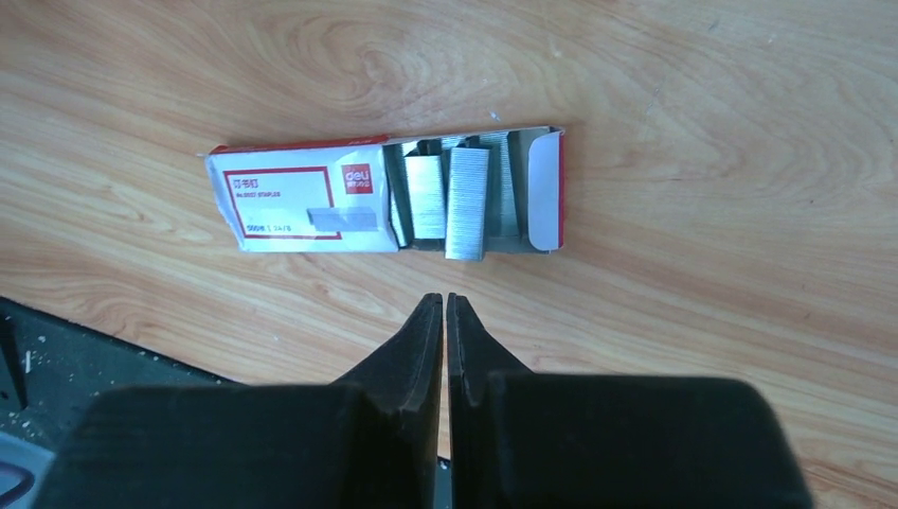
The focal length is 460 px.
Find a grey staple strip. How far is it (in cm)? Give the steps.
Position in the image: (469, 159)
Edge pixels: (463, 259), (470, 149)
Apparent size = sqrt((470 - 463)^2 + (259 - 149)^2) = 110 px
Actual size: about 3.4 cm
Distance from the camera = focal length * actual size / apparent size = 460 * 3.4 / 110 = 14.2 cm
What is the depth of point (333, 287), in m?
0.19
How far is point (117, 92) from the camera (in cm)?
17.3
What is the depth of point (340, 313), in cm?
19.4
